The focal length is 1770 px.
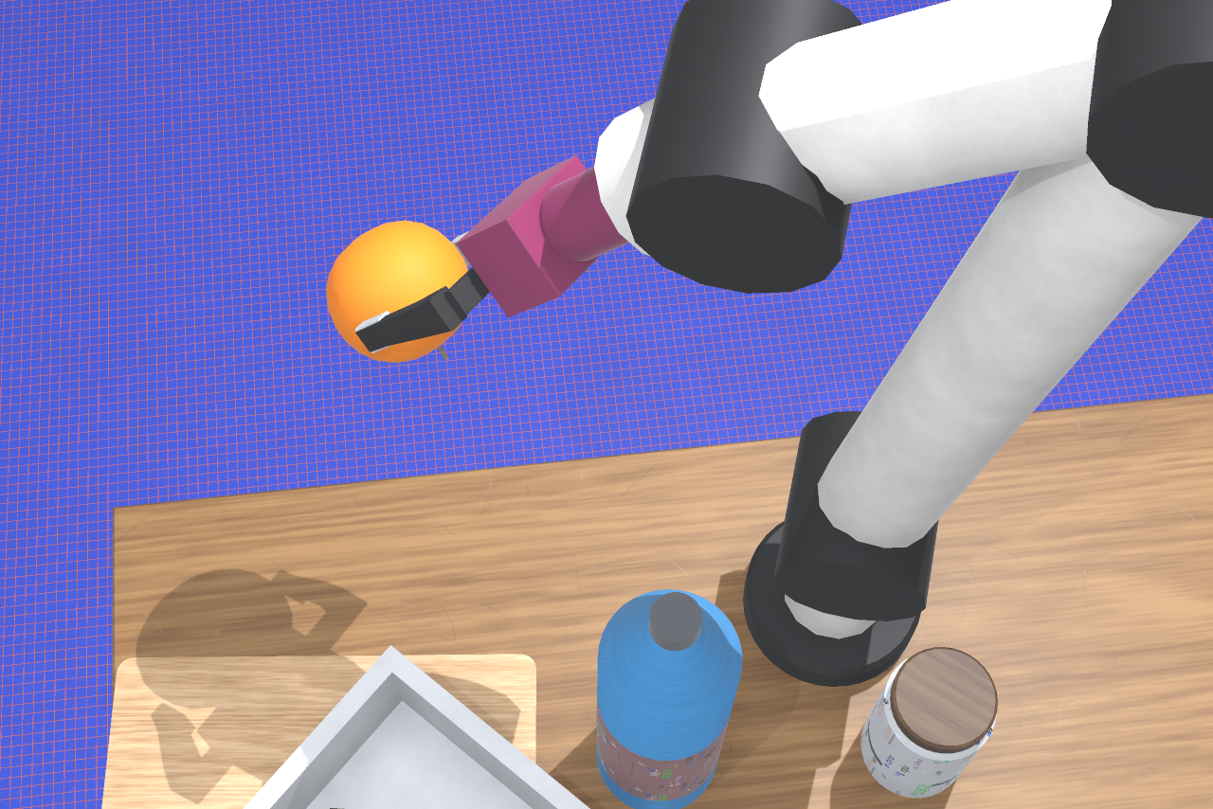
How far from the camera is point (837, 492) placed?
1.097m

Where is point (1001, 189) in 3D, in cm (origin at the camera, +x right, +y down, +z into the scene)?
(50.5, -27.5, 226.4)

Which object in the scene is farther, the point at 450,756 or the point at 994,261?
the point at 450,756

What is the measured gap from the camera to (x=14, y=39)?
92.52 inches

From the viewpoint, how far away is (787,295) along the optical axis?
2196mm

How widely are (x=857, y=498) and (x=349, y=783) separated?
444mm

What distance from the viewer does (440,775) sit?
1271 mm

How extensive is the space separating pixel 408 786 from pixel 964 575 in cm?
44.4

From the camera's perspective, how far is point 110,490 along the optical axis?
81.76 inches

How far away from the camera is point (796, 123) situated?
0.764 m

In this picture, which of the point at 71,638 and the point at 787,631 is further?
the point at 71,638

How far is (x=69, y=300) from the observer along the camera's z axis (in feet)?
7.164

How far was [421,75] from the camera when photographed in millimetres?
2331

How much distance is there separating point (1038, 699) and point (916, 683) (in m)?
0.180

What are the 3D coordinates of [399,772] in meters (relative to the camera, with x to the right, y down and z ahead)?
(-0.149, 0.265, 1.271)

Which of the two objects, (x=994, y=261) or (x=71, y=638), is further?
(x=71, y=638)

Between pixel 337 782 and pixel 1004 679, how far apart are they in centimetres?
49.3
